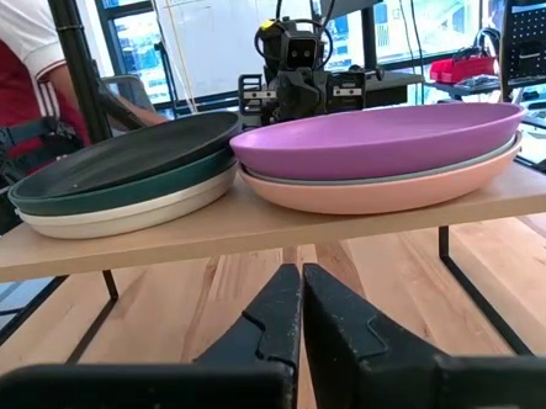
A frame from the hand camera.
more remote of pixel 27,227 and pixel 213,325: Pixel 213,325
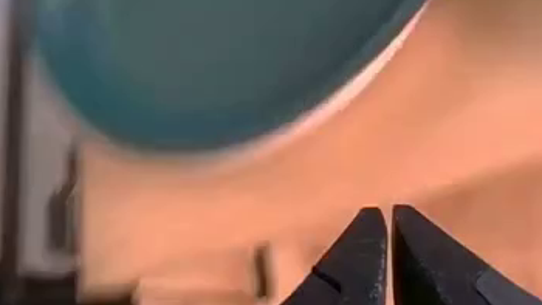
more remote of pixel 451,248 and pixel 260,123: Pixel 260,123
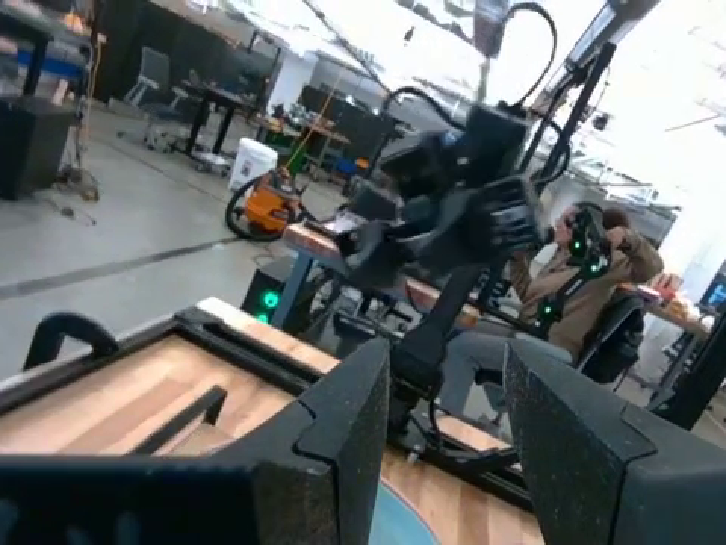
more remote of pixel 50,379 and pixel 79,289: Pixel 79,289
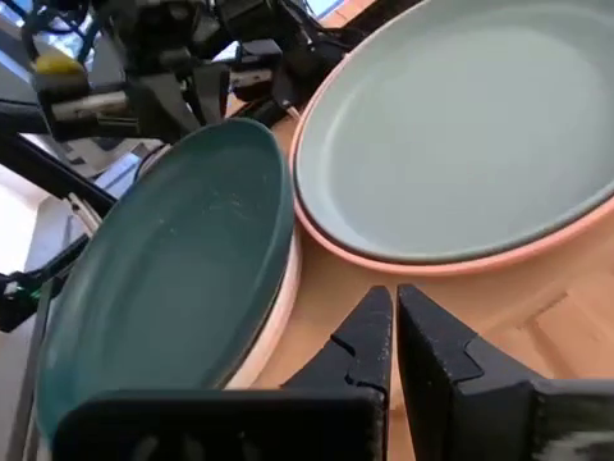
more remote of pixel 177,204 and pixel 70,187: Pixel 70,187
